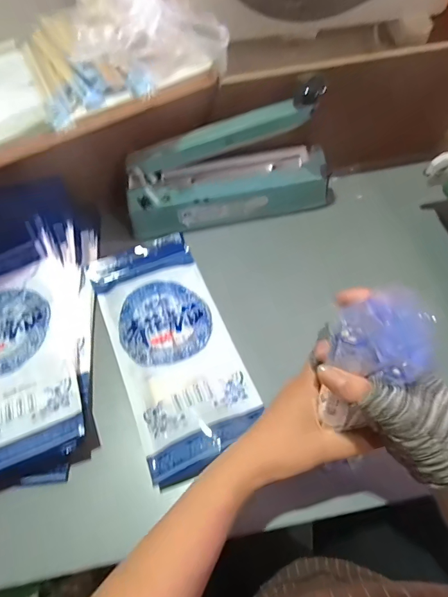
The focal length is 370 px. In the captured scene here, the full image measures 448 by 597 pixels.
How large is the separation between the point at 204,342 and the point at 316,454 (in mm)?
206

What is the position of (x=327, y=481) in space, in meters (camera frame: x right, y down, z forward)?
(0.113, 0.201, 0.411)

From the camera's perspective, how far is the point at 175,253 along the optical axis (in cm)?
55.7

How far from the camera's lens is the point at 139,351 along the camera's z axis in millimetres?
460

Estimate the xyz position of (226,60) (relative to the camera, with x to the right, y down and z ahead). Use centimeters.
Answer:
(0.4, -35.4, 55.4)

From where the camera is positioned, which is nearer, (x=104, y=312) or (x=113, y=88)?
(x=113, y=88)

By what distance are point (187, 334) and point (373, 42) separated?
1.643 feet

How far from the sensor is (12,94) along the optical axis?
0.45 metres

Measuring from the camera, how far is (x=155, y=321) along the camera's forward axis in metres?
0.47

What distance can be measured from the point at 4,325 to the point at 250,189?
38.5cm

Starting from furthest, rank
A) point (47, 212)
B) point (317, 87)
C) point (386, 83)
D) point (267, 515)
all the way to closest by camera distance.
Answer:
point (386, 83) > point (47, 212) > point (317, 87) > point (267, 515)

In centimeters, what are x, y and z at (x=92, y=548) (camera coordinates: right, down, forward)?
(-13.4, 25.5, 38.2)

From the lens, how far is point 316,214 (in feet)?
2.01

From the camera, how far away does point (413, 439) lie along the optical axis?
0.815 feet

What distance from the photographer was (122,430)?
1.394 ft

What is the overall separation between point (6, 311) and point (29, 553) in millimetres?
284

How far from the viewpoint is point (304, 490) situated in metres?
0.41

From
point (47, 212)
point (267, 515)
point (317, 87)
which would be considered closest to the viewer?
point (267, 515)

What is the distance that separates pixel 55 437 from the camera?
402 mm

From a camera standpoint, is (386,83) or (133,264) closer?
(133,264)

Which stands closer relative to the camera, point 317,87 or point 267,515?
point 267,515

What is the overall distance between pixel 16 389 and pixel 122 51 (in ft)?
1.34

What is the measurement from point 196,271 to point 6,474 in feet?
1.08
